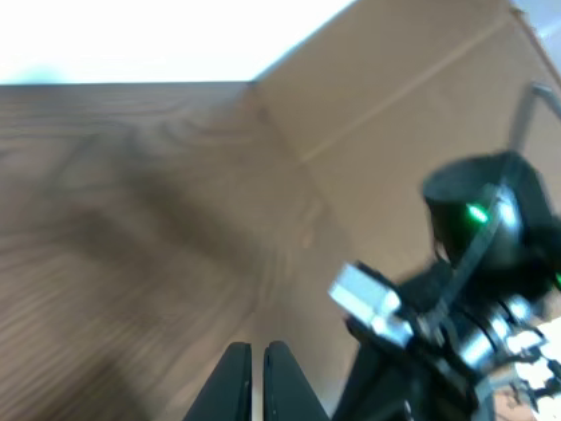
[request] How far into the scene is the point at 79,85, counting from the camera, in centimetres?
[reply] The camera is 47.8 centimetres from the point at 79,85.
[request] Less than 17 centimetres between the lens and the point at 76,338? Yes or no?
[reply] no
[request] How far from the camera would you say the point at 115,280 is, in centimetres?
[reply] The depth is 38.3 centimetres.
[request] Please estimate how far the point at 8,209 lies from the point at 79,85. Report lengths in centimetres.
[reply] It's about 20.9 centimetres.
